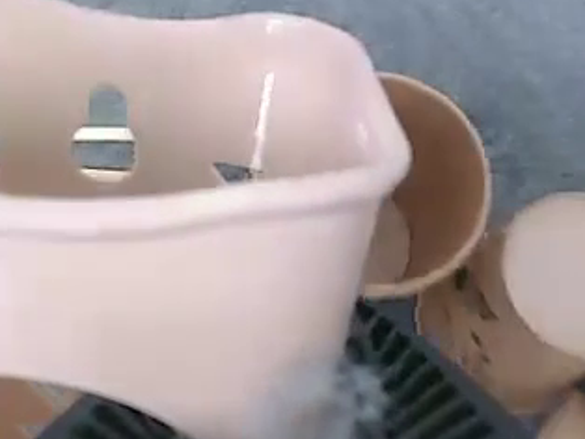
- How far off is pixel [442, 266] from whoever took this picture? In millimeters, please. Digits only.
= 277
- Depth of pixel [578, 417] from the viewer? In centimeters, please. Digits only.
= 29.5
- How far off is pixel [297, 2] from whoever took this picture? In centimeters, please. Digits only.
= 38.0
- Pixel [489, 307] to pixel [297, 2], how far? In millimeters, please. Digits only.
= 174
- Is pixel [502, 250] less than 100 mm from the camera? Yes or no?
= no
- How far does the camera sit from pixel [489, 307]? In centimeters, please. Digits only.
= 28.3
